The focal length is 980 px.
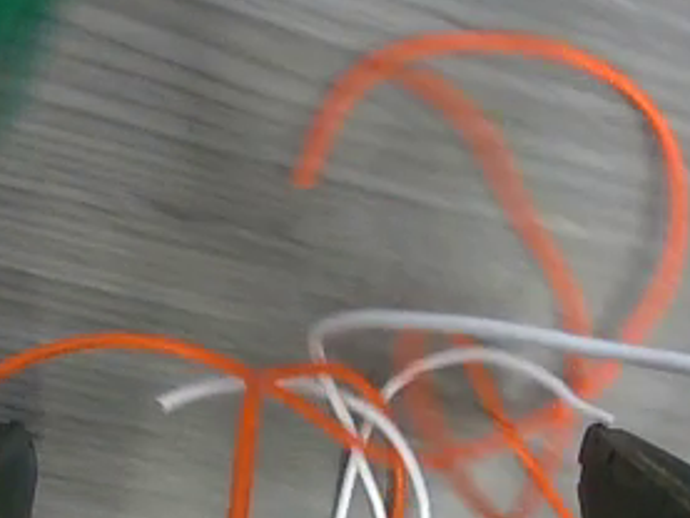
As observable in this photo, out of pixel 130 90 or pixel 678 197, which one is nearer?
pixel 130 90

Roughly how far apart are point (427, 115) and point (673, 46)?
0.141 feet

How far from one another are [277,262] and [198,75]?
0.031 m

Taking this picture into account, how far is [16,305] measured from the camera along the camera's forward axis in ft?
0.485

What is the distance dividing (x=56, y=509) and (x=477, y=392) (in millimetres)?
73

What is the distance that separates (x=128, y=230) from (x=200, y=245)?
1.1cm

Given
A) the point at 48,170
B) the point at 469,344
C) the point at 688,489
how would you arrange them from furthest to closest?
the point at 469,344
the point at 48,170
the point at 688,489

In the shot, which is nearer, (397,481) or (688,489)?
(688,489)

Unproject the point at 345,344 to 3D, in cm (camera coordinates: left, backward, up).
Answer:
(0.0, -16.1, -1.4)

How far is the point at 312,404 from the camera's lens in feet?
0.531

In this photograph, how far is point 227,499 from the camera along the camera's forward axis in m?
0.162

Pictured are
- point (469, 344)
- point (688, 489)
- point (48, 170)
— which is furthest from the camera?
point (469, 344)

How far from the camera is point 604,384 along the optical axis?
17.3 centimetres

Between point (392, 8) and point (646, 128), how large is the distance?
0.157 feet

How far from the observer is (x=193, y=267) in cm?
15.3

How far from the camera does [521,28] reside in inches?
6.17

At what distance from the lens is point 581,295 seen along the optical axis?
169 millimetres

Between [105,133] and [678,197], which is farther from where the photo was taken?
[678,197]

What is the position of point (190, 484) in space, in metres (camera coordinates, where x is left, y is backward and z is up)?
(0.026, -0.160, -0.037)

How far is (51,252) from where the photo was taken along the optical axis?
14.7cm

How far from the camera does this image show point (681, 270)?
0.564ft

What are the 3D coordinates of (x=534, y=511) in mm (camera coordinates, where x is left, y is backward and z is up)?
(-34, -175, -46)
